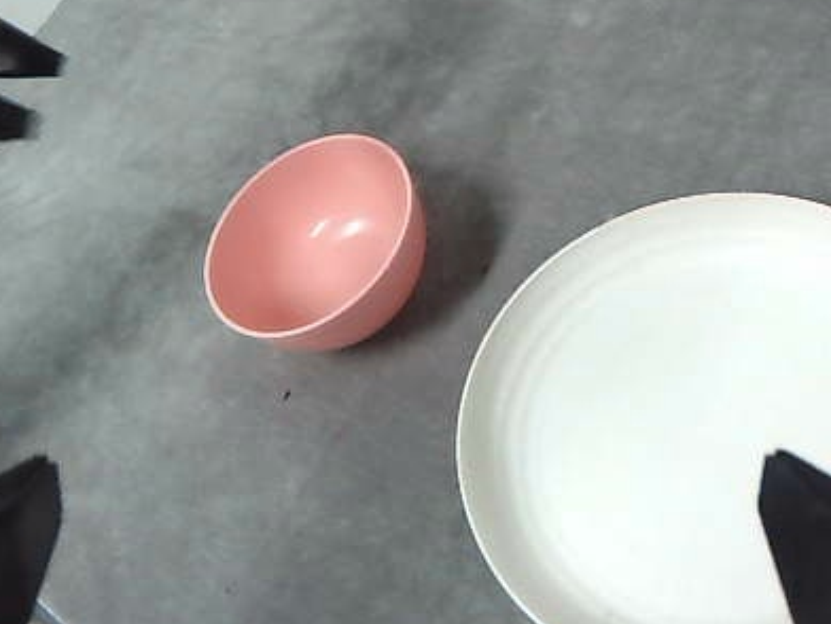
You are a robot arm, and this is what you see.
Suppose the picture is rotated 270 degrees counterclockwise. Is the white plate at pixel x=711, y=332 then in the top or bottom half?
bottom
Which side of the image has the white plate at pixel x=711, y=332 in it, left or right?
right
